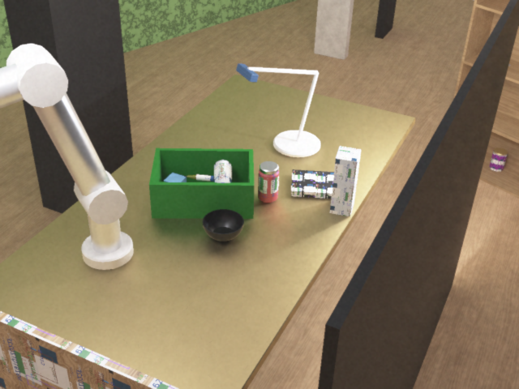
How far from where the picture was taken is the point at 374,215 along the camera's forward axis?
3304mm

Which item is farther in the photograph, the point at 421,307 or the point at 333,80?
the point at 333,80

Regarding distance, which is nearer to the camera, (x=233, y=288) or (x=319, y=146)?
(x=233, y=288)

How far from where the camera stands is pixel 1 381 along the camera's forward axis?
1.396 meters

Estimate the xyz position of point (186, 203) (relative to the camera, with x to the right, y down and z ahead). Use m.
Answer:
(-0.213, 0.027, 1.984)

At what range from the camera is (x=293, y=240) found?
1.945 meters

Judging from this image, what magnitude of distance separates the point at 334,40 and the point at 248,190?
9.912 feet

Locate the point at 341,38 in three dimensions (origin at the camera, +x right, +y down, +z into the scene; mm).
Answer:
(567, -1076, 4707)

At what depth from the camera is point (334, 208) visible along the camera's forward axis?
2041 millimetres

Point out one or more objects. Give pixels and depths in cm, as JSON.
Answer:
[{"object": "book", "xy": [312, 184], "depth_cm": 214.3}, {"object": "jar", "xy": [268, 181], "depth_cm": 203.9}]

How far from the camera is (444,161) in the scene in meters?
1.413

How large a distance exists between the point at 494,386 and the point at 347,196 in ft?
3.353

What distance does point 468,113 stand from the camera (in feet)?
5.141

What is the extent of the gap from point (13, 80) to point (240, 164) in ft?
2.746

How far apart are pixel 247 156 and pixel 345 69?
2721mm

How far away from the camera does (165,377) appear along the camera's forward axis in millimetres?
1533

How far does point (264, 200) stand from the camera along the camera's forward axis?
208.0 cm

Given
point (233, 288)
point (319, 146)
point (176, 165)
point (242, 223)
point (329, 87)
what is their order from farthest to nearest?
1. point (329, 87)
2. point (319, 146)
3. point (176, 165)
4. point (242, 223)
5. point (233, 288)
